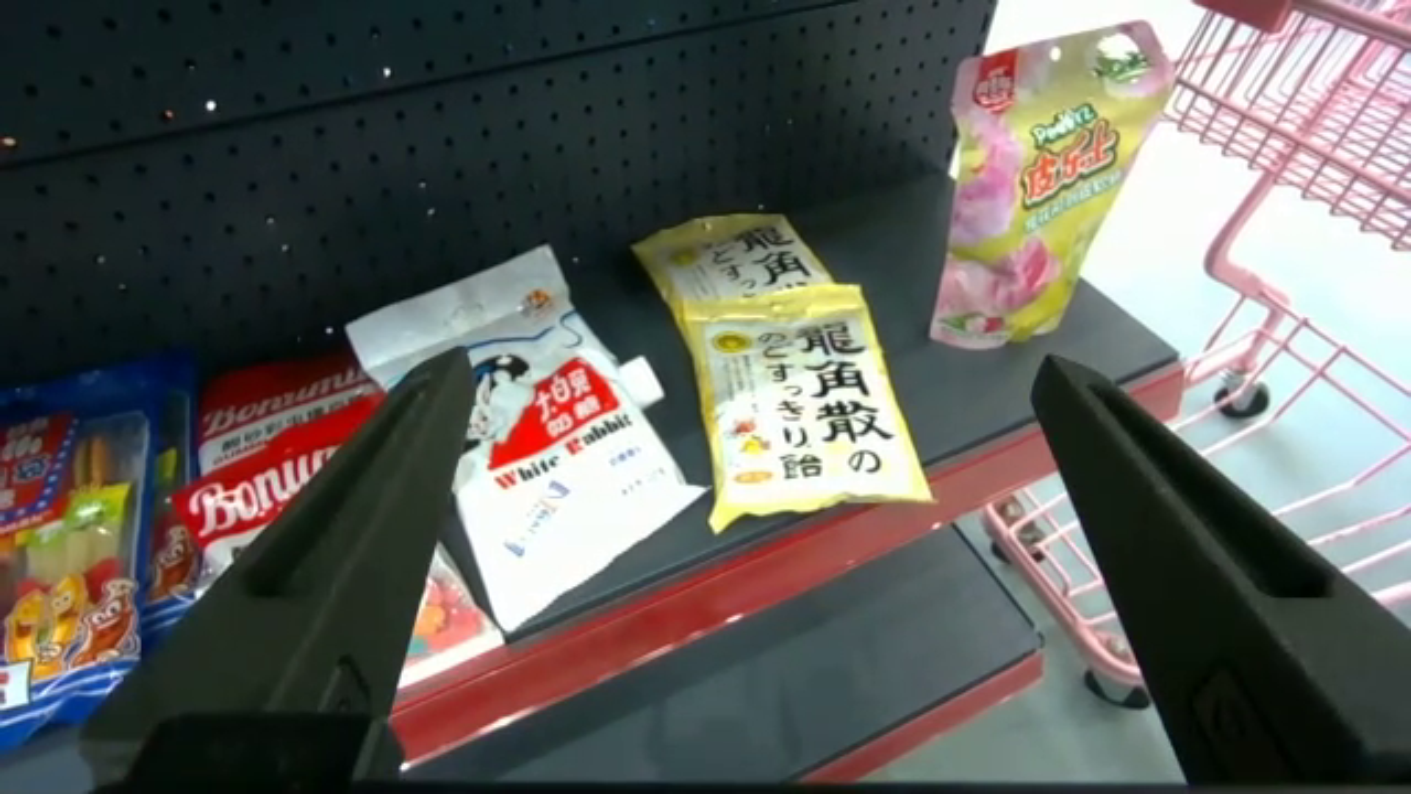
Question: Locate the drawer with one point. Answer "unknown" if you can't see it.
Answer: unknown

Question: Do you have the yellow candy bags in sight? (Y/N)
Answer: Y

